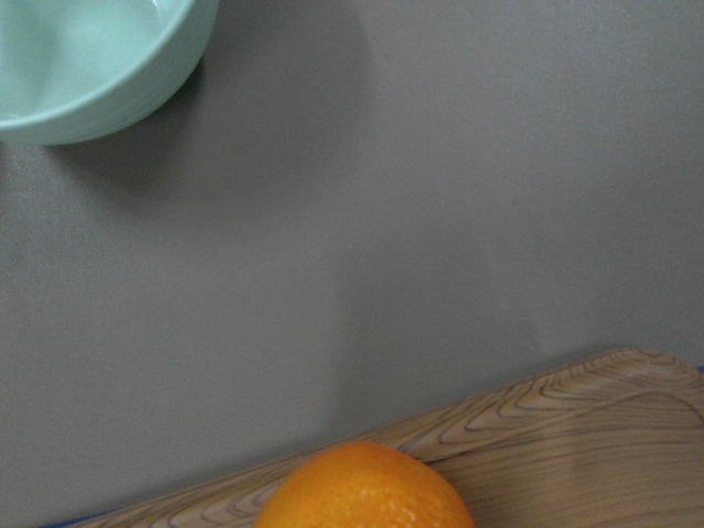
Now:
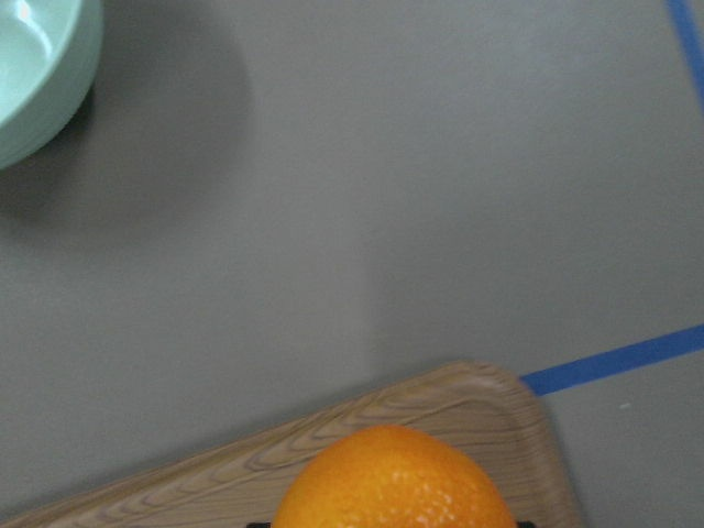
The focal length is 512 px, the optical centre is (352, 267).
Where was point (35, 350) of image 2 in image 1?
[238, 293]
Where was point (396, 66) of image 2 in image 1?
out of view
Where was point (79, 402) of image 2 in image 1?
[297, 352]
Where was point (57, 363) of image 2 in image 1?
[266, 307]
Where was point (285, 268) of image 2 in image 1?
[537, 176]
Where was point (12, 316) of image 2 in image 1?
[207, 254]
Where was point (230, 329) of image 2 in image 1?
[475, 254]
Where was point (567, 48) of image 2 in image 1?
out of view
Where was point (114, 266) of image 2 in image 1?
[324, 187]
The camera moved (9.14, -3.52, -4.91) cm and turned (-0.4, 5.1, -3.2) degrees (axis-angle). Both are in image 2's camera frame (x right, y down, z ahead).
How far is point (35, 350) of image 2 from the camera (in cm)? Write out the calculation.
Same point in image 1: (238, 293)
Lens distortion: small
Corrected for the turn = (238, 293) rotated by (0.4, -5.1, 3.2) degrees = (188, 282)
Parallax in x = 188 - 35 = 153 px
Pixels from centre = 188 - 352 = -164 px
Depth = (focal length · move right - pixels from centre · move ahead) / parallax = (512 · 9.14 - (-164) · (-4.91)) / 153 = (4679.68 - 805.24) / 153 = 3874.44 / 153 = 25.3 cm
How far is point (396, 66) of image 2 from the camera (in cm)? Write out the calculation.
Same point in image 1: out of view, so can't triangulate
Depth ≈ 27.7 cm
